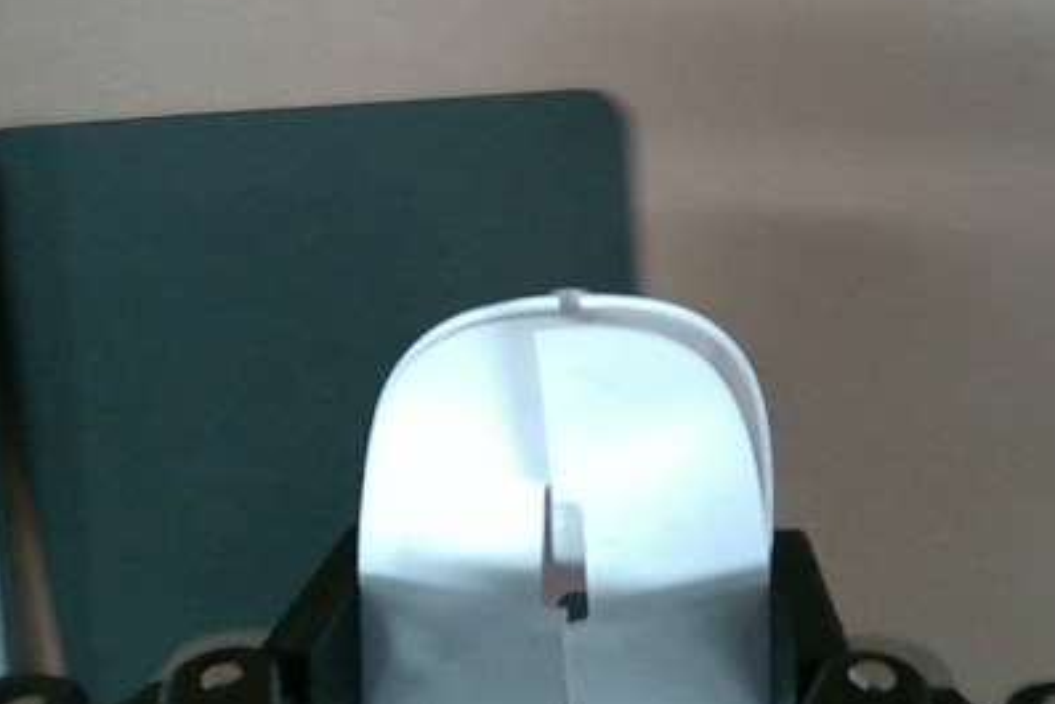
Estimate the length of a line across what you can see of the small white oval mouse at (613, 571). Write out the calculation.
Physical span ≈ 5.3 cm
Endpoints: (360, 571), (766, 571)
Apparent span = 766 - 360 = 406 px
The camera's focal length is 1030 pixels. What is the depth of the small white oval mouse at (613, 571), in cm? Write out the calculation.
Distance from the camera = focal length × physical span / apparent span = 1030 × 5.3 / 406 = 13.4 cm
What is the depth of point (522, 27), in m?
0.246
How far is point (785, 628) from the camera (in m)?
0.131
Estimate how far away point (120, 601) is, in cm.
27.1
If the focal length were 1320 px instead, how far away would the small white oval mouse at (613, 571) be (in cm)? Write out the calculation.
Distance from the camera = focal length × physical span / apparent span = 1320 × 5.3 / 406 = 17.2 cm
